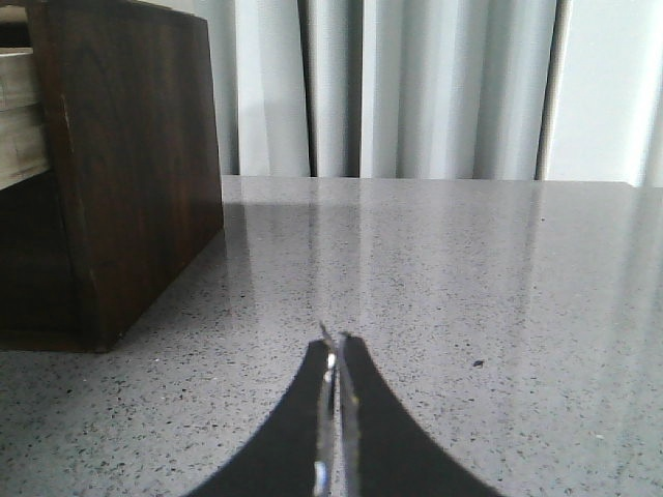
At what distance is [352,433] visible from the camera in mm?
78

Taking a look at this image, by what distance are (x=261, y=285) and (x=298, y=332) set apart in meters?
0.08

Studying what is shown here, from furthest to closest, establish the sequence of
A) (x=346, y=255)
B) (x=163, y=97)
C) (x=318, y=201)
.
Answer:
(x=318, y=201), (x=346, y=255), (x=163, y=97)

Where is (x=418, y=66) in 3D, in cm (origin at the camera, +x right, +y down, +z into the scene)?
(11.5, -23.9, 71.2)

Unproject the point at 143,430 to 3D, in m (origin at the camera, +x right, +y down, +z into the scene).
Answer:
(-0.094, 0.094, 0.251)

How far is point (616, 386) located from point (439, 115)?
0.51 m

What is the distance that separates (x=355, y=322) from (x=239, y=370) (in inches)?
3.51

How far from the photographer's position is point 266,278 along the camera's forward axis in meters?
0.42

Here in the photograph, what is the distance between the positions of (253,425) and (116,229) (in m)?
0.15

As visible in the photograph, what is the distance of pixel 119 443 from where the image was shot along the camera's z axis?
0.24m

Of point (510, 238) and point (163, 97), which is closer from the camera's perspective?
point (163, 97)

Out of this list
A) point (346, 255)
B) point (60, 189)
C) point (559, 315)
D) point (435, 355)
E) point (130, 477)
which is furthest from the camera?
point (346, 255)

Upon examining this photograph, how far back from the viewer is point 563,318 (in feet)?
1.15

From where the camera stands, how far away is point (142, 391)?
279 mm

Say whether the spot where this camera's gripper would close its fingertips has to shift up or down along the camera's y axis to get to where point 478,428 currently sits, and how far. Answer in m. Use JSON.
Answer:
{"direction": "down", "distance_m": 0.062}

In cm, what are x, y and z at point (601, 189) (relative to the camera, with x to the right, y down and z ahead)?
(35.2, -6.3, 67.7)

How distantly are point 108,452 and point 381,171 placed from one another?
1.920 ft

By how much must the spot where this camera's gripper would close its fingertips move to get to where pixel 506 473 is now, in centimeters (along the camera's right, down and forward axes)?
(7.4, 7.1, 10.6)

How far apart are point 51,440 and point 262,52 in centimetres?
57.9

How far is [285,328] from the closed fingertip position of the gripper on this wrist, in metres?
0.23

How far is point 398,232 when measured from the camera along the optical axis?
527mm

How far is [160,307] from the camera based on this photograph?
0.37 metres

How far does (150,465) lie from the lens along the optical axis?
22.9cm

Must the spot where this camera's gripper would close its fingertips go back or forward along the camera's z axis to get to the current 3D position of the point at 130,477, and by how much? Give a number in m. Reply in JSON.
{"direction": "forward", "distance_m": 0.106}

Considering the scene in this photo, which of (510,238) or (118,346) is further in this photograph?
(510,238)

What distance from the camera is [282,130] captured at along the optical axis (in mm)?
743

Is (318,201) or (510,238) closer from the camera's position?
(510,238)
